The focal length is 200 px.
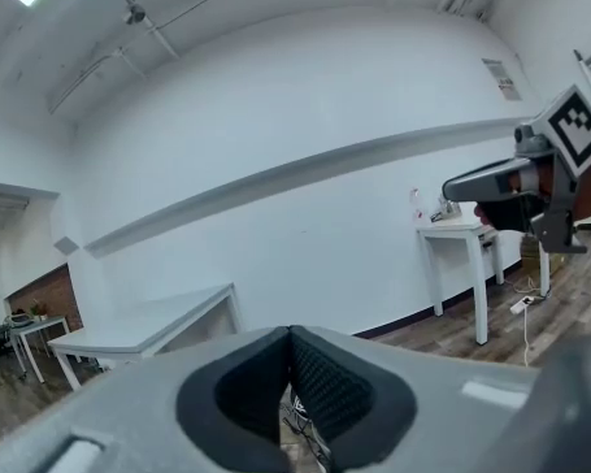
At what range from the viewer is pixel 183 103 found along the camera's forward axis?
4.533 feet

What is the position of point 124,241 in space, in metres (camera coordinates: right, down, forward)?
(-1.726, 0.053, 1.589)

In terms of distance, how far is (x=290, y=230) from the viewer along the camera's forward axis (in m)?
1.497

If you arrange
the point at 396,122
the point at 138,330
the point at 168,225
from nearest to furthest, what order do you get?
1. the point at 138,330
2. the point at 396,122
3. the point at 168,225

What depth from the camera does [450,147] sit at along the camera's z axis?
1406 mm

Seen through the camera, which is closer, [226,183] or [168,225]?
[226,183]

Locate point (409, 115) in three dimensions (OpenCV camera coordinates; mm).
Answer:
(916, -961, 1287)

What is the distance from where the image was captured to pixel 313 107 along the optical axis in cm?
132.6

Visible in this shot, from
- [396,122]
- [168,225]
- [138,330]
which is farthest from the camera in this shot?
[168,225]

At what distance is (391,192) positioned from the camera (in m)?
1.443

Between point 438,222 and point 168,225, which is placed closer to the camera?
point 438,222

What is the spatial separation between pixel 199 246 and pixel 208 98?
1280 mm

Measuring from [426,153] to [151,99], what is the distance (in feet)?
8.553

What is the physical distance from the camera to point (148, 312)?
1.060m

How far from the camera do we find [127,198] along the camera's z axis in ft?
4.685

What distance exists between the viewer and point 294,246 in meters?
1.497

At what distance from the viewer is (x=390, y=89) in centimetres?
128.9

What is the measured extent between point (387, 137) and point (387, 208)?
549 mm

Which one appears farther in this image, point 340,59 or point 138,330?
point 340,59

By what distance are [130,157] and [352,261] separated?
2.187 m

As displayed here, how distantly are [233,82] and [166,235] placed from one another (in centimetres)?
146.5

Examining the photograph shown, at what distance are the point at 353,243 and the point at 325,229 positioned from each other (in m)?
0.246

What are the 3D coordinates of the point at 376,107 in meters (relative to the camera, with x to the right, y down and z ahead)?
(0.633, -1.003, 1.301)
